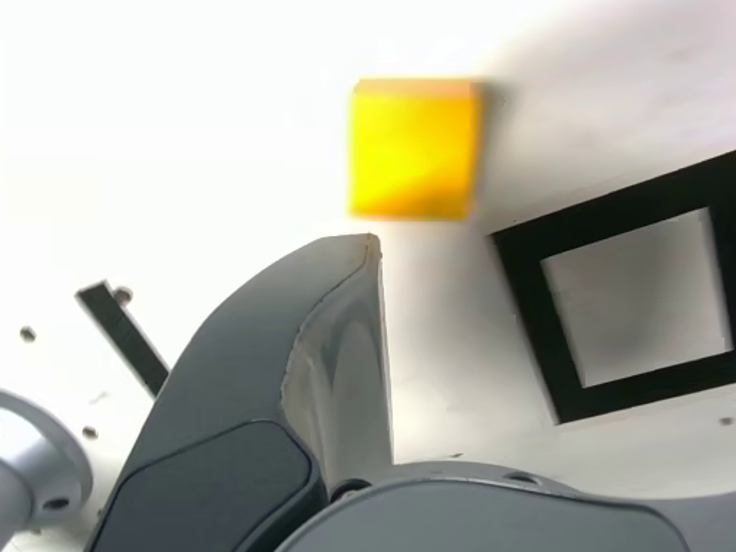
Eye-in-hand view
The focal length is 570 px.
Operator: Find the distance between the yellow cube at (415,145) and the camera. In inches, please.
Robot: 7.0 in
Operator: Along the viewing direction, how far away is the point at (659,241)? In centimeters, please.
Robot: 22.2 cm
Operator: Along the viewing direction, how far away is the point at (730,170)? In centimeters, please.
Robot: 20.6 cm
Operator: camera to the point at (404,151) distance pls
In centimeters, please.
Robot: 17.8 cm
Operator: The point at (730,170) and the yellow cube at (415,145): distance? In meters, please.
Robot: 0.122 m
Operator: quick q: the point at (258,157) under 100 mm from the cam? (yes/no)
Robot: No
